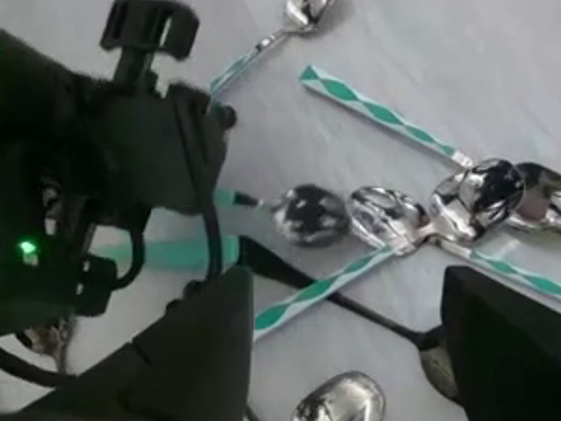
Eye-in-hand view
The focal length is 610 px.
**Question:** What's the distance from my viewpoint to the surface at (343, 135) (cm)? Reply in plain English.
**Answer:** 40cm, roughly.

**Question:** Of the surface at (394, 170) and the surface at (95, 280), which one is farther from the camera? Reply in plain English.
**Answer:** The surface at (394, 170) is the farther one.

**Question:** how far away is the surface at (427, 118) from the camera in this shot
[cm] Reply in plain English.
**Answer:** The camera is 38cm from the surface at (427, 118).

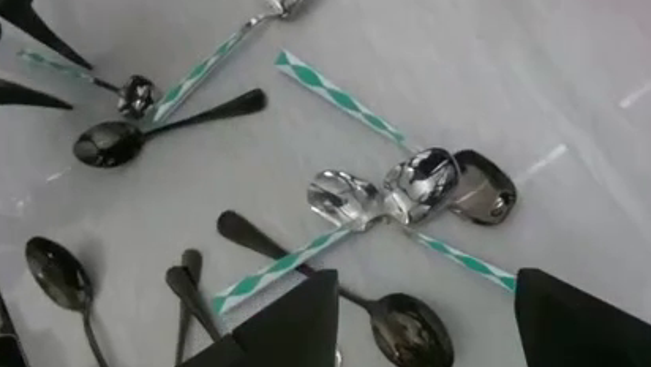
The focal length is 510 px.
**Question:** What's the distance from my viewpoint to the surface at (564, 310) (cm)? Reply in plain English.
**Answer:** 8cm, roughly.

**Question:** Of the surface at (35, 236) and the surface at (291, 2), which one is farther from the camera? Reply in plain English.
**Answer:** The surface at (35, 236) is the farther one.

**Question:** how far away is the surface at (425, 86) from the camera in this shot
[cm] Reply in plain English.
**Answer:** The camera is 34cm from the surface at (425, 86).

